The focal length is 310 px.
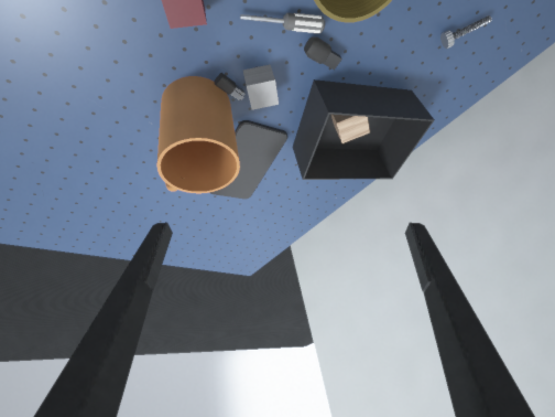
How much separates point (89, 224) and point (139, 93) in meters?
0.274

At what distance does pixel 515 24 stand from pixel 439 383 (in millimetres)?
589

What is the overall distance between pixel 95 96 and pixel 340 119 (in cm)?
28.2

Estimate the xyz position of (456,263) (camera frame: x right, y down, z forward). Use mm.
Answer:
(353, 105, 595)

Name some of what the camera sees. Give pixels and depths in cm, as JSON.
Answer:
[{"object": "plug", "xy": [229, 86], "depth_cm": 34.7}, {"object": "mug", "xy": [194, 120], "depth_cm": 29.8}, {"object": "block", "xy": [350, 126], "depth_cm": 38.8}, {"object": "screwdriver", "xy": [294, 21], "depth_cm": 29.8}]

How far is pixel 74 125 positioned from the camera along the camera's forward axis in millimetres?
368

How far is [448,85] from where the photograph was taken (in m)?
0.415

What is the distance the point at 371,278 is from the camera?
0.735 metres

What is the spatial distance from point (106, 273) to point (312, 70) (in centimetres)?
248.1

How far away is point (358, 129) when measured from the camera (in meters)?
0.395

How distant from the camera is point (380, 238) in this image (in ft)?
2.430

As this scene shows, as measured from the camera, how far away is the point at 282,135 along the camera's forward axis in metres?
0.425

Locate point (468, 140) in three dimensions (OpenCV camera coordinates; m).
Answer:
(0.406, -0.145, 0.628)

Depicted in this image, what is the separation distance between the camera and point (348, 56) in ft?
1.163

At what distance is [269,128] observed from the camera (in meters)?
0.413
